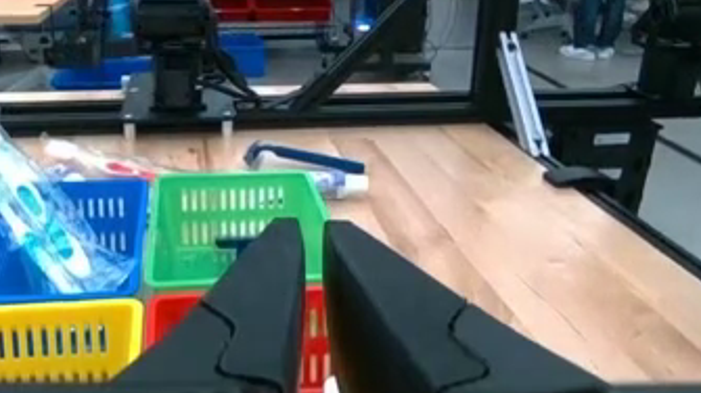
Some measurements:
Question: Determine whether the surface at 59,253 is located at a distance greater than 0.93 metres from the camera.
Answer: No

